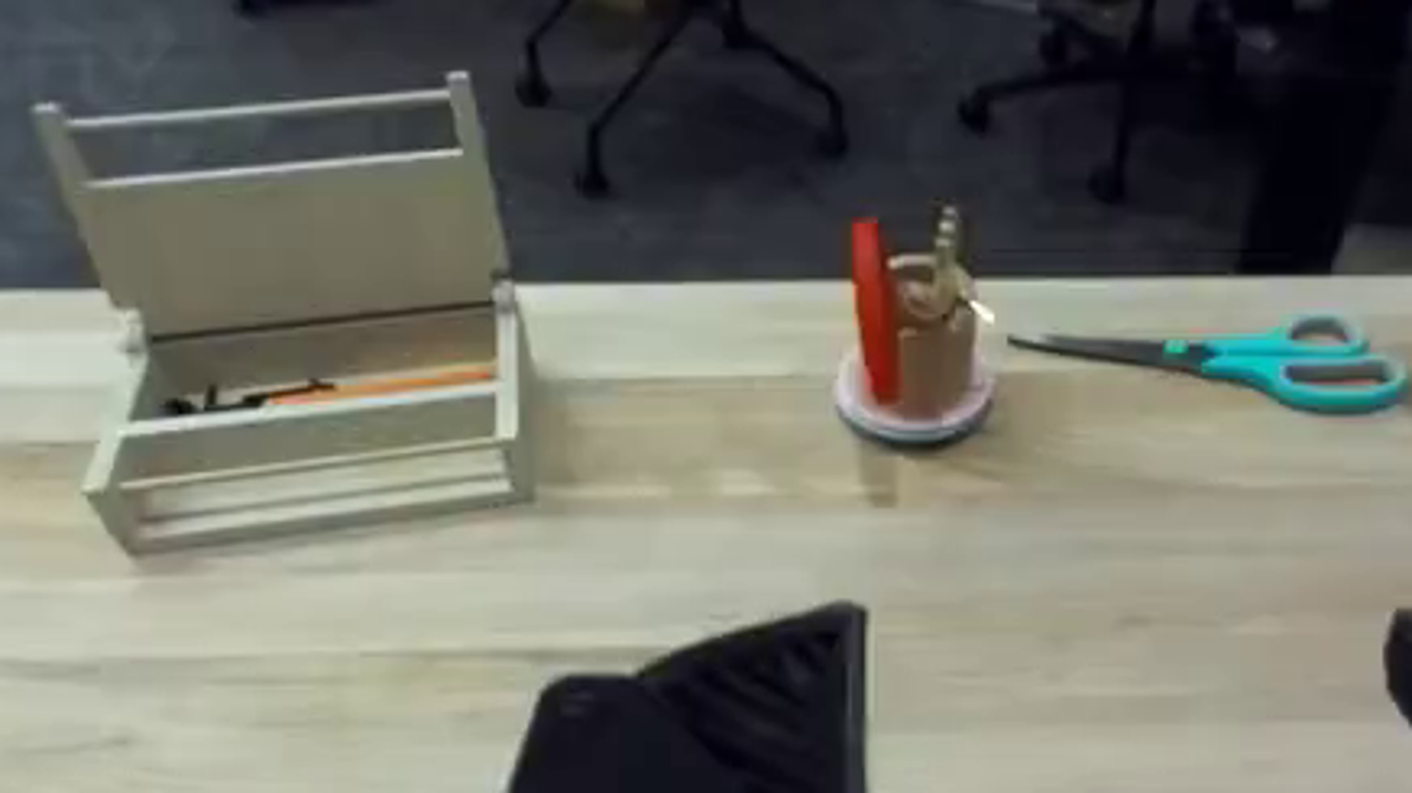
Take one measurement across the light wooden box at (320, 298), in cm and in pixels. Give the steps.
Physical size ≈ 18.1 cm
Edges: (129, 323), (507, 274)
Apparent size = √((507 − 129)² + (323 − 274)²) = 381 px
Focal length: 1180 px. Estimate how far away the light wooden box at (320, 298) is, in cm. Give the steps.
Depth = focal length × physical size ÷ apparent size = 1180 × 18.1 ÷ 381 = 56.1 cm
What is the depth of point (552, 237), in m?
2.271
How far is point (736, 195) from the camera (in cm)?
238.2
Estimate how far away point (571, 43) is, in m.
2.835
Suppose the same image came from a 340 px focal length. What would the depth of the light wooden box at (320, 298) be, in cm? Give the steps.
Depth = focal length × physical size ÷ apparent size = 340 × 18.1 ÷ 381 = 16.2 cm
